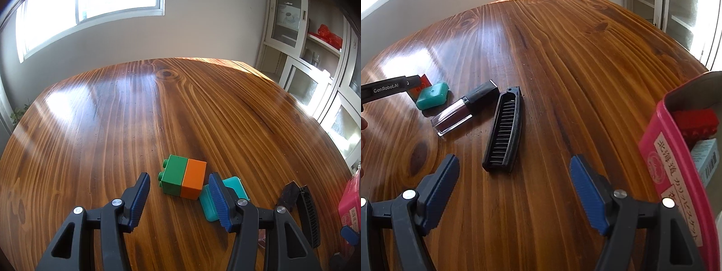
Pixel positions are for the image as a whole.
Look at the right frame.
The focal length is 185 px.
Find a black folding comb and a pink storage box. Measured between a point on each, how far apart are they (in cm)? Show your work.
Black folding comb: at (505, 132), depth ≈ 17.8 cm
Pink storage box: at (665, 162), depth ≈ 9.6 cm
Gap in the image plane ≈ 11.9 cm
Depth gap = 17.8 - 9.6 = 8.2 cm
Total distance = √(gap in the image plane² + depth gap²) = √(11.9² + 8.2²) = 14.5 cm
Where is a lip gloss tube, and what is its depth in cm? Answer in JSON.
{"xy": [463, 111], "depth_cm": 21.3}
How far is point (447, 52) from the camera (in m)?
0.39
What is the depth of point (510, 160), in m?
0.16
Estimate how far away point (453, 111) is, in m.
0.21
